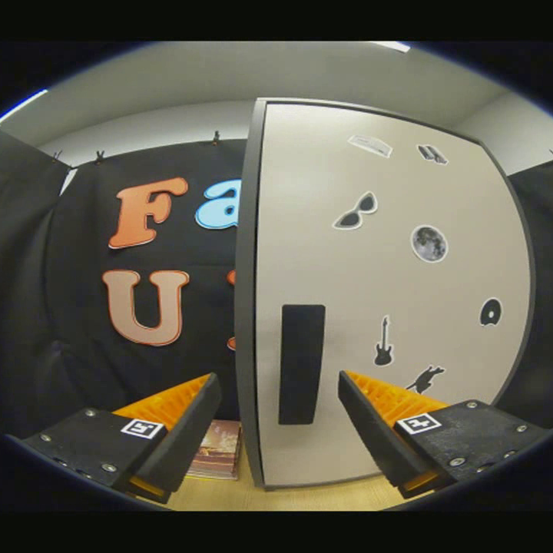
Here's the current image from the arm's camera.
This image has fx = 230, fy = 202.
Query: Does the handle measure less than 1.7 centimetres from side to side?
Result: no
Query: How much distance separates the camera from the door?
Result: 20.9 centimetres
Query: From the handle at column 301, row 362, how far is the door at column 388, row 292?
Result: 11.4 centimetres
Query: Please tell me the depth of the handle as seen from the camera.
Result: 19.6 centimetres
